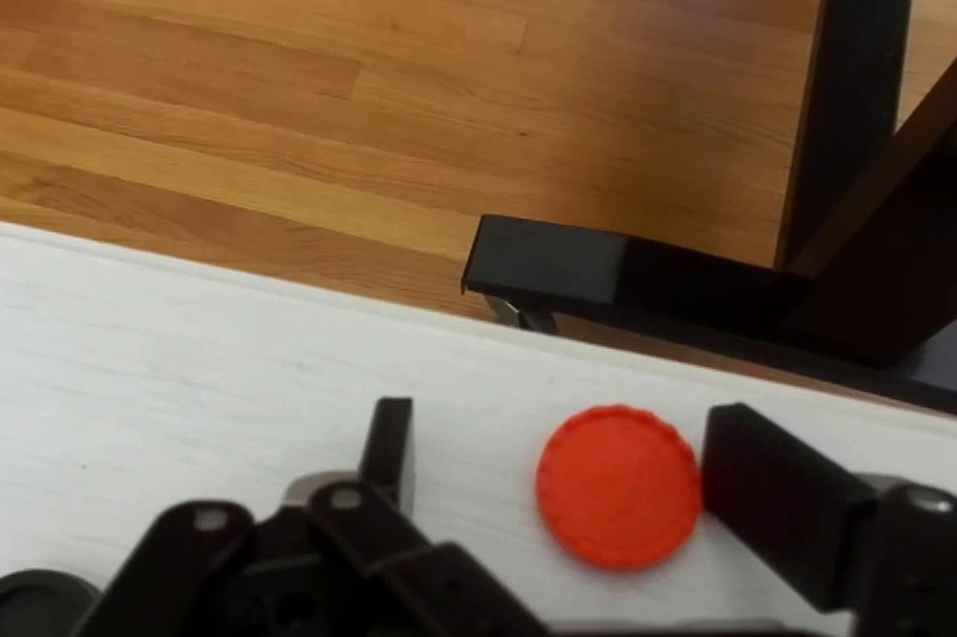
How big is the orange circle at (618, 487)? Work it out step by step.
Physical size ≈ 3.2 cm
Edge pixels: (618, 405), (618, 570)
Size in pixels = 570 − 405 = 165 px
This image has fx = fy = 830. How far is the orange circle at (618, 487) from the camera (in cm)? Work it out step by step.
Distance = focal length × physical size ÷ size in pixels = 830 × 3.2 ÷ 165 = 16.1 cm
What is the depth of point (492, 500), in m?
0.162
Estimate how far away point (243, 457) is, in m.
0.169
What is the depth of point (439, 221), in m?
0.910
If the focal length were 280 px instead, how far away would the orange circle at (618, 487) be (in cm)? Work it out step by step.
Distance = focal length × physical size ÷ size in pixels = 280 × 3.2 ÷ 165 = 5.4 cm
